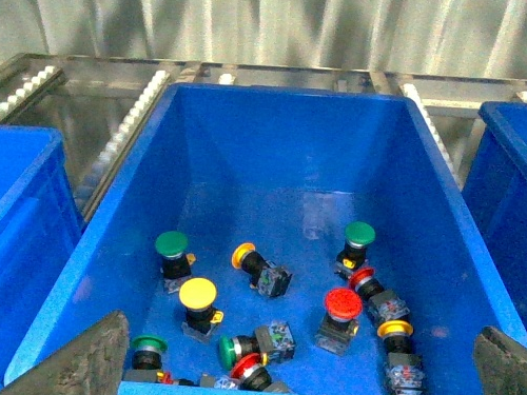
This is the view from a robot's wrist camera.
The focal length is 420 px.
Seen from the wrist camera, the red button at x=344, y=304 is offset from the fingertips by 80 millimetres right.
The separation between the fingertips and the yellow button at x=198, y=293 measures 356 millimetres.
Only counting the approach direction, the red button at x=344, y=304 is forward of the fingertip plane by 268 millimetres.
